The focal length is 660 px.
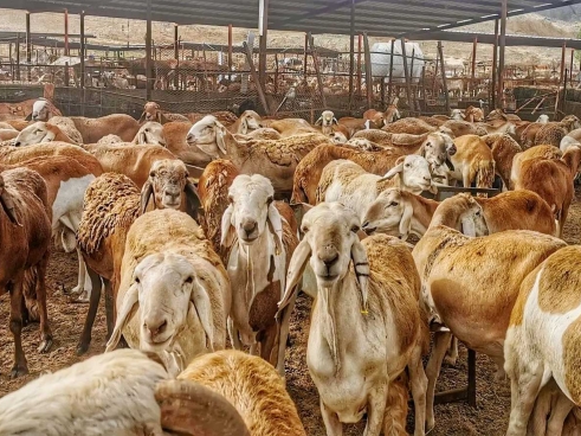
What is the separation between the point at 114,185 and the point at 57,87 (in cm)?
1093

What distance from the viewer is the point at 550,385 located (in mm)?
3949

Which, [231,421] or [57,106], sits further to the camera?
[57,106]

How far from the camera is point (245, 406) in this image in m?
2.68

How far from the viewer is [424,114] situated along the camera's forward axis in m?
21.8

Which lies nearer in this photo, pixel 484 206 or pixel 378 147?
pixel 484 206

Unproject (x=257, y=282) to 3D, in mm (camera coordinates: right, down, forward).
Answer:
(-258, 503, 5164)

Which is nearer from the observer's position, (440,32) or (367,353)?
(367,353)

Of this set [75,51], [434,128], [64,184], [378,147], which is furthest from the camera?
[75,51]

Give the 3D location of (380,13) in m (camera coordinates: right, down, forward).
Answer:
(3.62, -8.21, 26.53)

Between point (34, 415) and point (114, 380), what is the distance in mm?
210

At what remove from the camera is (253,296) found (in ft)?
16.9

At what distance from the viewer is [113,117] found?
13560mm

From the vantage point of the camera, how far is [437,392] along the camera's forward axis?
5.57 meters

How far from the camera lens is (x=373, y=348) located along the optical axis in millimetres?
3987

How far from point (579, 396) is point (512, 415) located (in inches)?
27.2

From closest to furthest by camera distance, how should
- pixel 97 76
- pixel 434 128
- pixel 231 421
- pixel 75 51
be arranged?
pixel 231 421 < pixel 434 128 < pixel 97 76 < pixel 75 51

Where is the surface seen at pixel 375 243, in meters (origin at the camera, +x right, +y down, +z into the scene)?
(0.68, 0.20, 5.25)

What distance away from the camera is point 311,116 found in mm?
17429

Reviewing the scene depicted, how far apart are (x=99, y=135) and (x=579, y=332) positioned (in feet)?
37.2

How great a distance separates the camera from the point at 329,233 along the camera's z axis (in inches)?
153

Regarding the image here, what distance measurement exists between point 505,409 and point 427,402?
73 cm

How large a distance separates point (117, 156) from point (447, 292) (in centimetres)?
610
